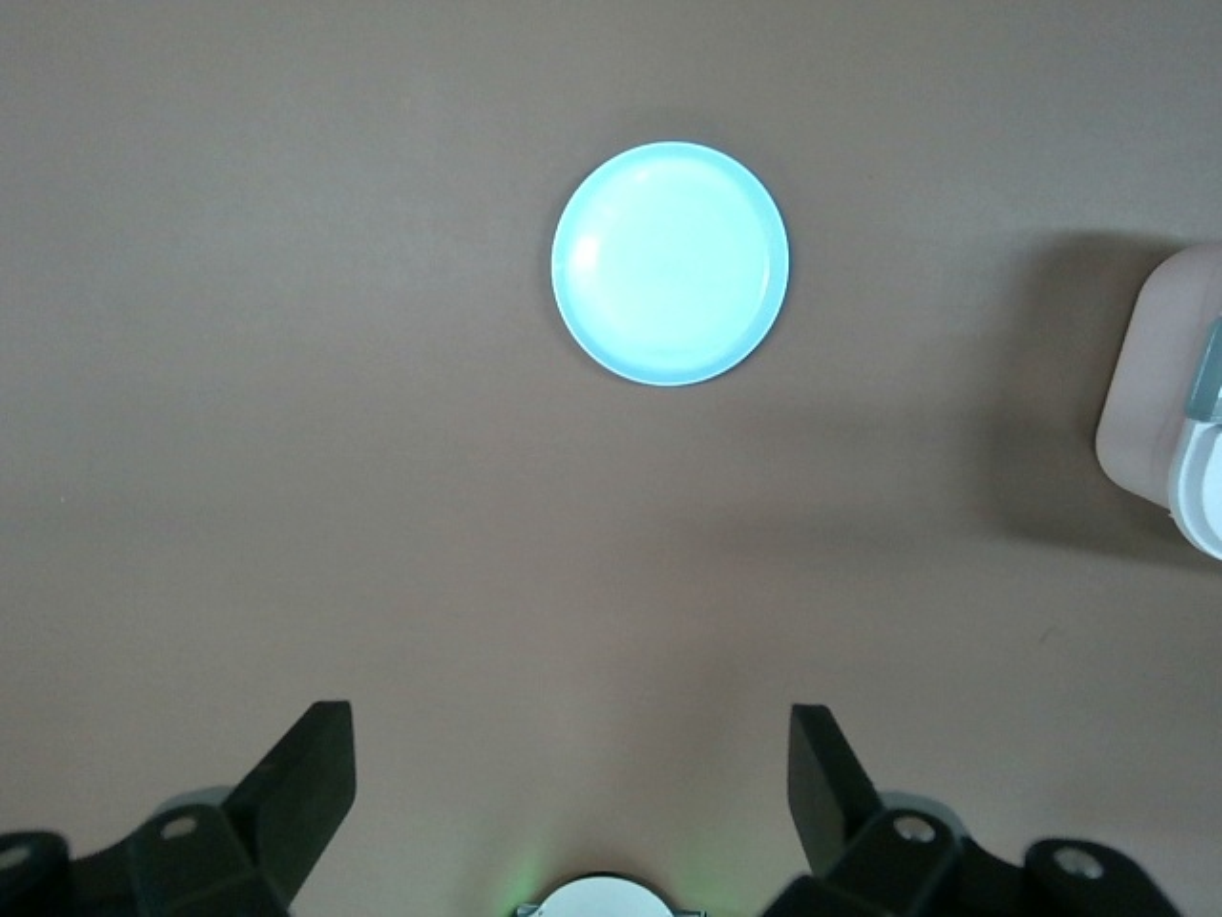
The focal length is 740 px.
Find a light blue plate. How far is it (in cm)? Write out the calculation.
Location: (673, 247)
Edge pixels: (670, 142), (670, 384)
Size in the image = 384 - 142 = 242 px
True size ≈ 18.6 cm
Depth = focal length * true size / size in the image = 740 * 18.6 / 242 = 56.9 cm
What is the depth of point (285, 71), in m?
0.578
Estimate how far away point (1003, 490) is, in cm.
62.3
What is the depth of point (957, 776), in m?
0.678
